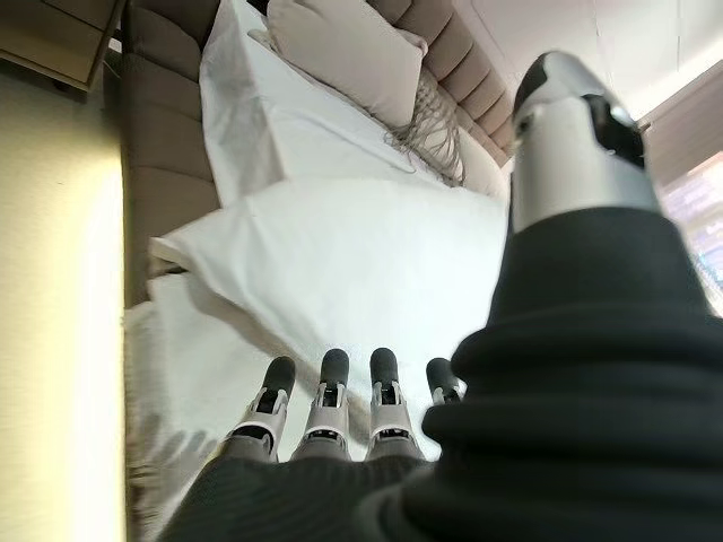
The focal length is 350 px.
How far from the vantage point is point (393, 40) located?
1.298m

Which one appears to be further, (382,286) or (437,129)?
(437,129)

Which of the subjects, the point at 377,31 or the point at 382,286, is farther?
the point at 377,31

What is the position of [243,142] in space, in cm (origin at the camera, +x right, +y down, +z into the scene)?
(-26.2, -29.2, 78.2)

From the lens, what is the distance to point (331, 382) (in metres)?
0.142

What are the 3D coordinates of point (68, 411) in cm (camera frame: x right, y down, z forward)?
(-49.8, 23.6, 59.0)

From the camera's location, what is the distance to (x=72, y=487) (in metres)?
0.546

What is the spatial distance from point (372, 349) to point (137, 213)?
50.7 centimetres

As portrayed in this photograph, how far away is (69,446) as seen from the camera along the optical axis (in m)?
0.567

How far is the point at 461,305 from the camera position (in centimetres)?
59.6

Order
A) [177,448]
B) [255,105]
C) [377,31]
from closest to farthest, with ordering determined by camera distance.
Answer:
[177,448]
[255,105]
[377,31]

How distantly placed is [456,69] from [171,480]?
1.899 meters

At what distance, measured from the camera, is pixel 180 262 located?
0.505 metres

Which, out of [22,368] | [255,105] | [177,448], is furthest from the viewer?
[255,105]

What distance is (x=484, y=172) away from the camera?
1832 millimetres

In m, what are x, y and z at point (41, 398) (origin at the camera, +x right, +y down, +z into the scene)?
(-0.533, 0.209, 0.577)

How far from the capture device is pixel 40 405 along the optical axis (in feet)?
1.870

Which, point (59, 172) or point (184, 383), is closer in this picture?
point (184, 383)

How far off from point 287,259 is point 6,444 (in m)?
0.523

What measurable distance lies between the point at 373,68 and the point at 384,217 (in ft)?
2.721

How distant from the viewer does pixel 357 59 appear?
113.2 centimetres

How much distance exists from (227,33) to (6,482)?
3.556 feet
